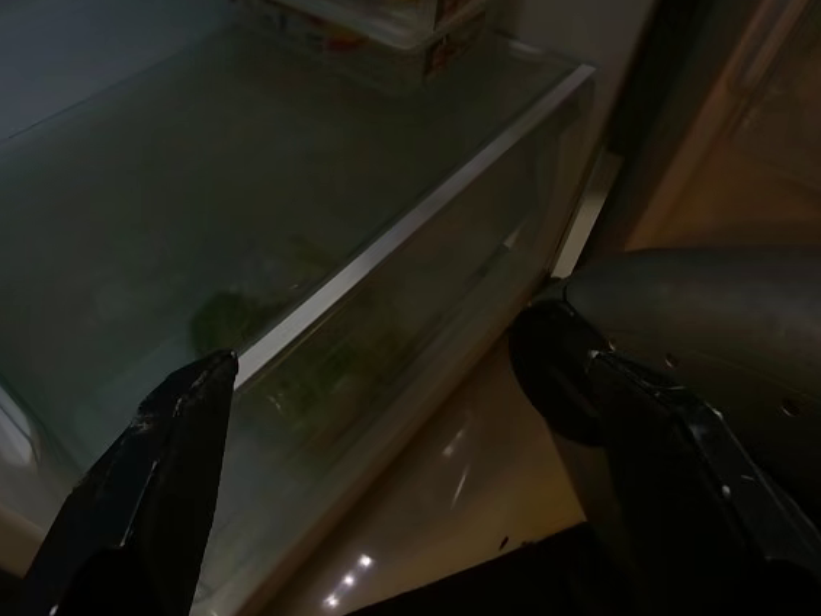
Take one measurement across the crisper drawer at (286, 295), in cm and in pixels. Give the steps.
True span ≈ 42.1 cm
Endpoints: (73, 109), (424, 416)
Apparent span = √((424 − 73)² + (416 − 109)²) = 466 px
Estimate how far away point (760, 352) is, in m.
0.244
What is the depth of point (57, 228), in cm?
39.6
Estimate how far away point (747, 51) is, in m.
0.397
